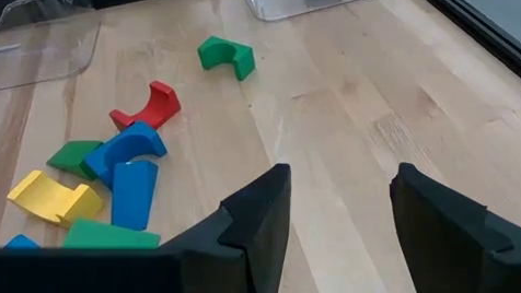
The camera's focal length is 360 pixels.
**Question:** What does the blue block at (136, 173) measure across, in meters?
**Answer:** About 0.032 m.

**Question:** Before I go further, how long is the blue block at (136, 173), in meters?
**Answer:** That's around 0.057 m.

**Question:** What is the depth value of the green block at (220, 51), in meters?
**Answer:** That's 0.428 m.

